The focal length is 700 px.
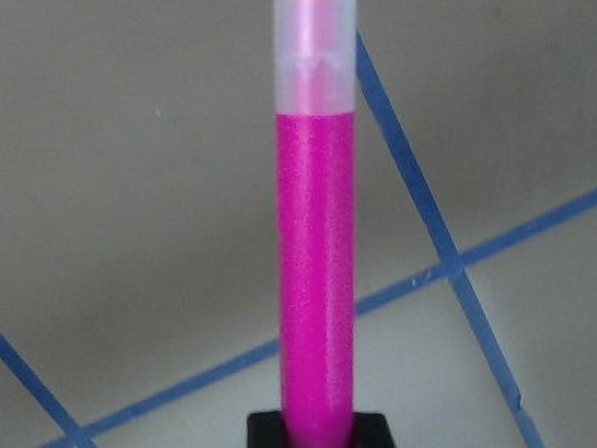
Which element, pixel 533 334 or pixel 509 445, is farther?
pixel 509 445

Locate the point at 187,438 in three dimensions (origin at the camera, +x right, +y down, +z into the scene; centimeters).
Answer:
(-6.7, 12.8, 41.9)

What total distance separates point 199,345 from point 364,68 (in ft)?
0.577

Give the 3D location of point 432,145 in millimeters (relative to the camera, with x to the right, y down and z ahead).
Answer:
(66, -39, 349)

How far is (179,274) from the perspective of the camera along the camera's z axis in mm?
368

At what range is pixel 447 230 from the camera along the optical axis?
37.2cm

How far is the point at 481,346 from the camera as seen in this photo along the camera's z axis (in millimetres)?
408

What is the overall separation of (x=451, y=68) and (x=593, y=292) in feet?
0.521

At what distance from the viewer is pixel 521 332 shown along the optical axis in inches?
16.00

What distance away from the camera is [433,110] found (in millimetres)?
340

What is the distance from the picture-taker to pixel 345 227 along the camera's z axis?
5.35 inches

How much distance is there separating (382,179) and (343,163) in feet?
0.736

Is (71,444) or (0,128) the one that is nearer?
(0,128)

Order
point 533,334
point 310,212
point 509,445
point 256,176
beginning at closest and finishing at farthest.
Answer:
point 310,212 < point 256,176 < point 533,334 < point 509,445

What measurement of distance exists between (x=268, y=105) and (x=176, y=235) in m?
0.083

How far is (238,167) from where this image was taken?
34.4 centimetres

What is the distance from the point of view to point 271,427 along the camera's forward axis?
0.149 metres

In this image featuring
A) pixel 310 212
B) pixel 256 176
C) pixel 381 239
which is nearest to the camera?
pixel 310 212

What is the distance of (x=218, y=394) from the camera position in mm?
406

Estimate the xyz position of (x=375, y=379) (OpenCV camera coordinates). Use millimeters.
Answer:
(44, 90, 412)

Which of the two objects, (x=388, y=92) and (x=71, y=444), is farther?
(x=71, y=444)

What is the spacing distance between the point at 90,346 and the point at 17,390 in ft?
0.173

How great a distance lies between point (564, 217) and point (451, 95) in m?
0.095
